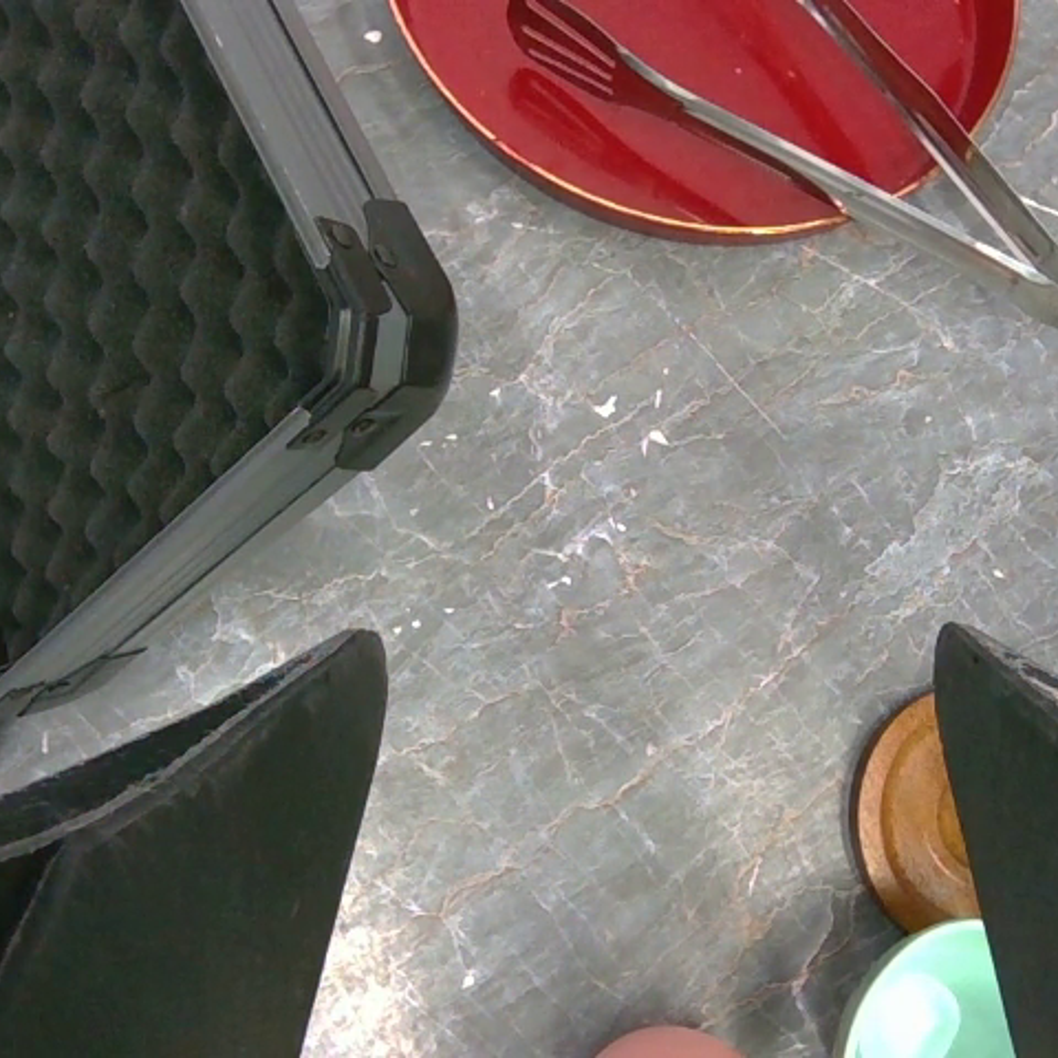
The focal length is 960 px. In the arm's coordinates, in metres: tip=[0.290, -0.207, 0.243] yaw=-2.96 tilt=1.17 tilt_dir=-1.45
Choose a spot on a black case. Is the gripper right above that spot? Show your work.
Black case: pixel (7, 534)
Going straight down, the gripper lands at: (572, 743)
Offset right in the picture ≈ -0.183 m
Offset up in the picture ≈ 0.059 m
Picture right, in the arm's axes = (cos(yaw), sin(yaw)) = (cos(-2.96), sin(-2.96)) = (-0.984, -0.181)
Picture up, in the arm's axes = (-sin(yaw), cos(yaw)) = (0.181, -0.984)
Move = offset right × picture right + offset up × picture up = -0.183 × (-0.984, -0.181) + 0.059 × (0.181, -0.984) = (0.191, -0.025) m
New position = tip + move = (0.290, -0.207) + (0.191, -0.025) = (0.481, -0.232) m
Distance to move = √(0.191² + (-0.025)²) = 0.193 m
Lined up (within 0.02 m)? 0.193 ≥ 0.02, so no
